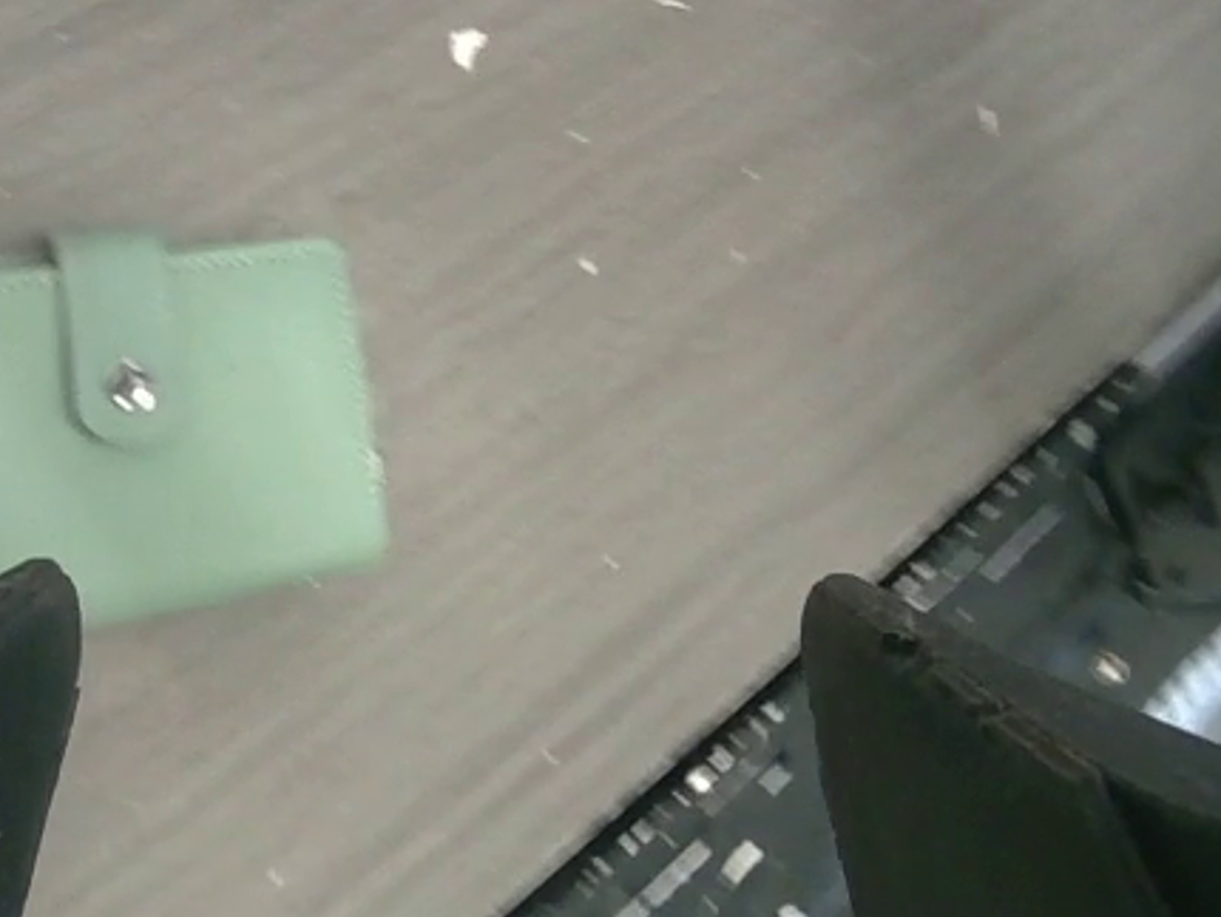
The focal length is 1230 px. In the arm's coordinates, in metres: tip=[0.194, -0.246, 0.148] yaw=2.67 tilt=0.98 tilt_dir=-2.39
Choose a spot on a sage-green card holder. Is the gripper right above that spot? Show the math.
Sage-green card holder: at (100, 398)
Going straight down, the gripper lands at: (188, 548)
Offset right in the image ≈ -0.019 m
Offset up in the image ≈ 0.029 m
Image right, in the arm's axes = (cos(yaw), sin(yaw)) = (cos(2.67), sin(2.67)) = (-0.891, 0.454)
Image up, in the arm's axes = (-sin(yaw), cos(yaw)) = (-0.454, -0.891)
Move = offset right × image right + offset up × image up = -0.019 × (-0.891, 0.454) + 0.029 × (-0.454, -0.891) = (0.004, -0.034) m
New position = tip + move = (0.194, -0.246) + (0.004, -0.034) = (0.198, -0.280) m
Length of the move = √(0.004² + (-0.034)²) = 0.034 m
Lined up (within 0.02 m)? 0.034 ≥ 0.02, so no
